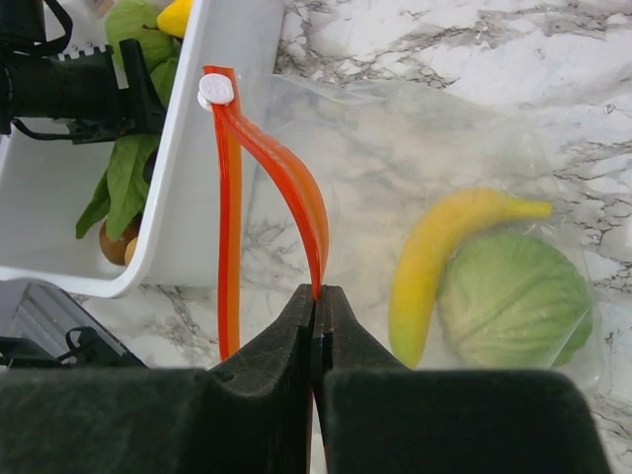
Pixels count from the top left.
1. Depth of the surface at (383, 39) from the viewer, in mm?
453mm from the camera.
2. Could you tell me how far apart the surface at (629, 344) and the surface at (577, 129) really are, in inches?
It's about 6.6in.
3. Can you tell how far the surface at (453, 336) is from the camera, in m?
Depth: 0.270m.
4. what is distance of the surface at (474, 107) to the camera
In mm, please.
I'd estimate 382mm.
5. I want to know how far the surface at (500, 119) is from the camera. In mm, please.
I'd estimate 367mm.
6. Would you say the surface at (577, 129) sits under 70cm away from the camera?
yes
